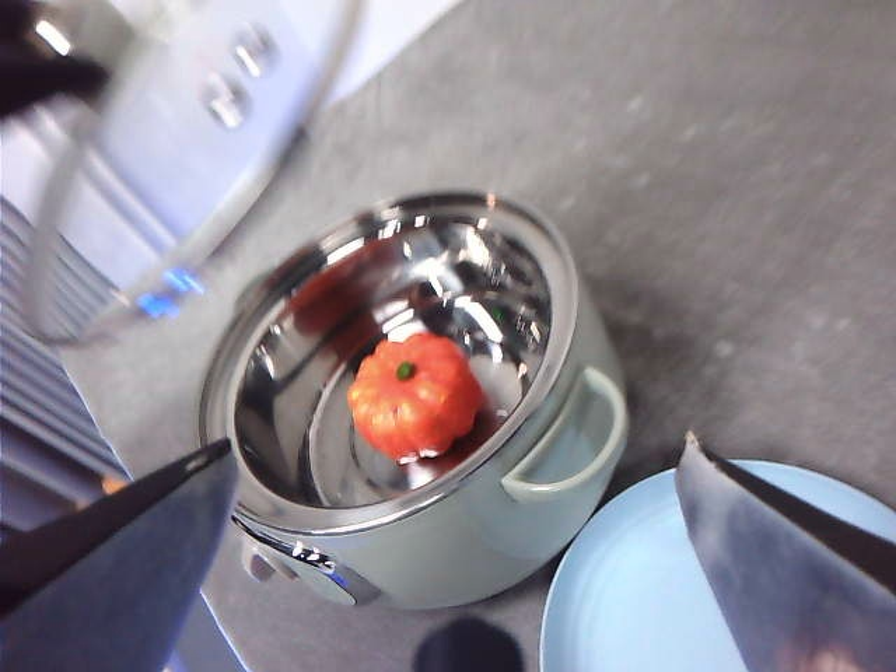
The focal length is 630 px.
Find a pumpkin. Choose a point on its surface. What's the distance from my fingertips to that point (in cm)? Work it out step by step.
Where the fingertips would meet: at (458, 456), depth: about 13.4 cm
Pumpkin: at (413, 396), depth: about 36.4 cm
Ahead = object depth - fingertip depth = 36.4 - 13.4 = 23.0 cm
Right of the fingertips: about -2.6 cm
Down from the fingertips: about 1.0 cm
Distance = sqrt(ahead^2 + right^2 + down^2) = sqrt(23.0^2 + (-2.6)^2 + 1.0^2) = 23.2 cm
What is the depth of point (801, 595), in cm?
9.0
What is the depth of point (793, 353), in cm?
40.0
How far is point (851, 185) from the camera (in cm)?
45.8
